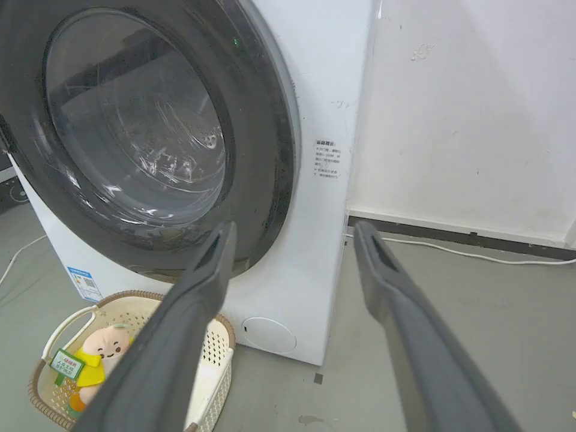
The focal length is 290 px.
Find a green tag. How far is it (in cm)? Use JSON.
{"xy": [65, 363], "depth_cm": 47.1}
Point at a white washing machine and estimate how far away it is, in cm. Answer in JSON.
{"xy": [171, 104], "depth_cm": 41.7}
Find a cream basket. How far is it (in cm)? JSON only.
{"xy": [126, 308], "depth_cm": 59.0}
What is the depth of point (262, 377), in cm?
59.9
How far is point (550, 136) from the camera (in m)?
0.71
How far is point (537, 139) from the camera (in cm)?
72.3
